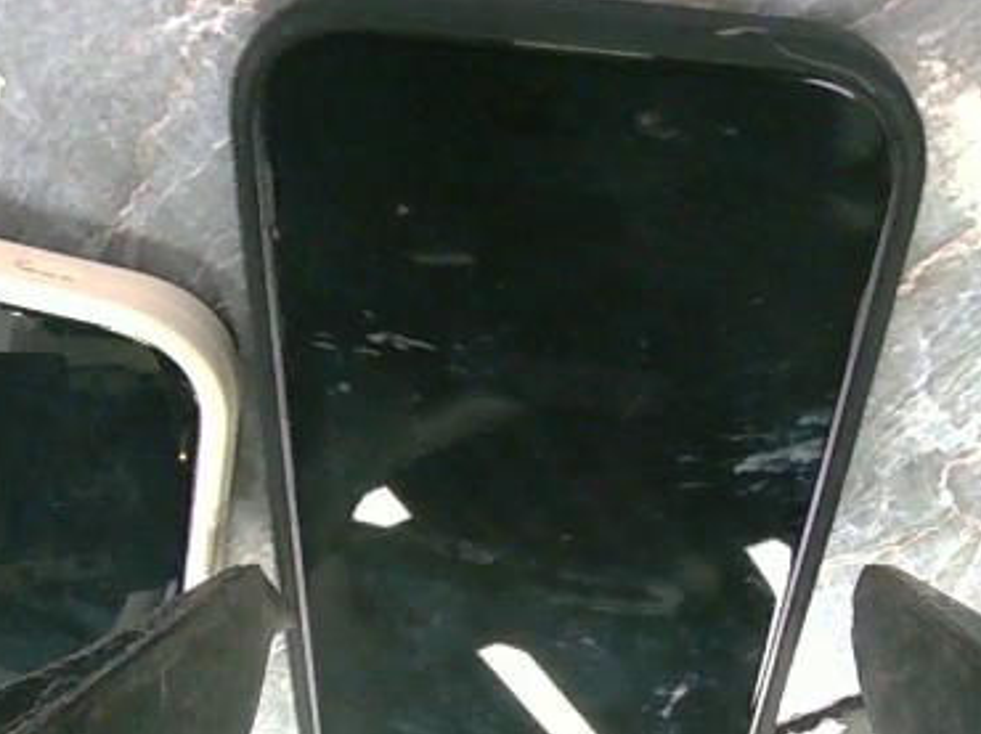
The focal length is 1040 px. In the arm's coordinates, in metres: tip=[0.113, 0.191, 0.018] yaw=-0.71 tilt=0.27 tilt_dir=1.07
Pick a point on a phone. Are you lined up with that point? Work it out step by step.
Phone: at (574, 245)
Spot straight below the gripper: (560, 582)
Gap right in the picture ≈ 0.002 m
Gap up in the picture ≈ 0.051 m
Picture right, in the arm's axes = (cos(yaw), sin(yaw)) = (cos(-0.71), sin(-0.71)) = (0.758, -0.652)
Picture up, in the arm's axes = (-sin(yaw), cos(yaw)) = (0.652, 0.758)
Move = gap right * picture right + gap up * picture up = 0.002 * (0.758, -0.652) + 0.051 * (0.652, 0.758) = (0.035, 0.037) m
Target = tip + move = (0.113, 0.191) + (0.035, 0.037) = (0.148, 0.228) m
Length of the move = sqrt(0.035^2 + 0.037^2) = 0.051 m
Lined up (within 0.02 m)? 0.051 >= 0.02, so no
